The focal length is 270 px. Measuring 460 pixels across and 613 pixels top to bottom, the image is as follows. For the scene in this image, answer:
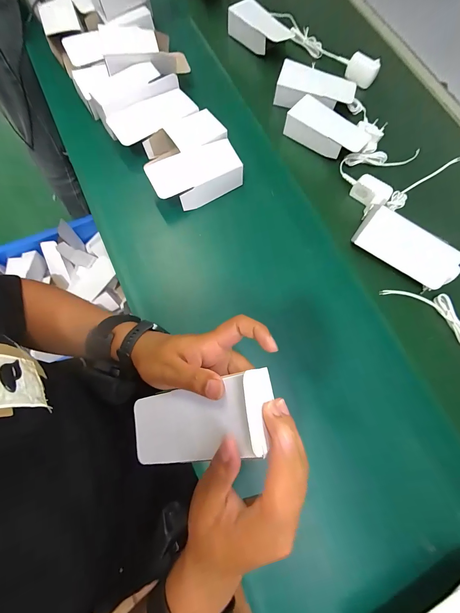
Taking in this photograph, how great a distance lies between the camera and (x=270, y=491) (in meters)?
0.167

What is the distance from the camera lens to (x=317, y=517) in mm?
354

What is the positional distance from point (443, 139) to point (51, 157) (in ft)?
3.251

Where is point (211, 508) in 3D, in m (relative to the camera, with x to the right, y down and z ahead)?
(-0.014, 0.147, 0.199)

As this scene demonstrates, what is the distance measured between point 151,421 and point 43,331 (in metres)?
0.184

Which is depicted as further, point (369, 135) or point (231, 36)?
point (231, 36)

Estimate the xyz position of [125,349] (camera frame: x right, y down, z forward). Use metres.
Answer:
(-0.110, 0.046, 0.290)

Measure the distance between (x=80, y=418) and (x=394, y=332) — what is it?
445 millimetres

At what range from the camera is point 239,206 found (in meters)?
0.588

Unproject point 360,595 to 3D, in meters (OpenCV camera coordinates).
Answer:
(0.154, 0.343, 0.323)

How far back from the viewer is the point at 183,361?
25.4 centimetres

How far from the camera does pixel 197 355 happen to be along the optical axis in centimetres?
25.6

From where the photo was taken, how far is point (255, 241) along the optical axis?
0.635 m

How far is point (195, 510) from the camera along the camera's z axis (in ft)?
0.692

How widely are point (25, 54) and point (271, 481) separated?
84.7 centimetres

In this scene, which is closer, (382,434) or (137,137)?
(382,434)

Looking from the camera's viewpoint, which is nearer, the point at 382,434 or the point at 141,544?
the point at 141,544

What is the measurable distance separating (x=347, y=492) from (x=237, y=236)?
1.657 feet

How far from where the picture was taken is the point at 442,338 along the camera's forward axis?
41.4 cm

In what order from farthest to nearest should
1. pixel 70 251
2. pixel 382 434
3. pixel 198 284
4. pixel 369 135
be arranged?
pixel 70 251 > pixel 198 284 > pixel 369 135 > pixel 382 434

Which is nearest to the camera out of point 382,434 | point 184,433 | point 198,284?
point 184,433

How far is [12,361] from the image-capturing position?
25.6 cm

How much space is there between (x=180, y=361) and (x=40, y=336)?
210 millimetres
